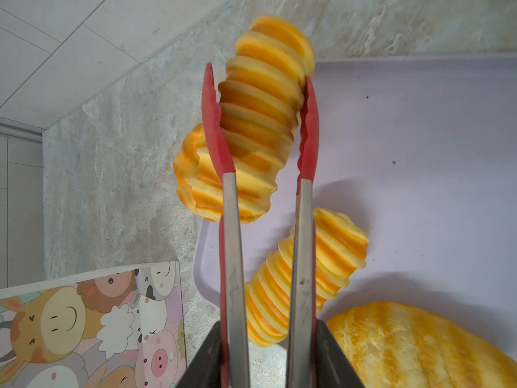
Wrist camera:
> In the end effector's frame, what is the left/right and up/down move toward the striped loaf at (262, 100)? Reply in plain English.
0.1 inches to the left and 3.3 inches up in the gripper frame.
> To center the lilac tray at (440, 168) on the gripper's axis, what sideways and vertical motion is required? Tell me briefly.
Go 5.6 inches to the right and 1.4 inches up.
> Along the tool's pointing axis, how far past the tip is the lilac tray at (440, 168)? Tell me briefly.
About 4.3 inches.
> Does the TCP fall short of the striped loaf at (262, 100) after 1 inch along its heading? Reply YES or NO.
YES.
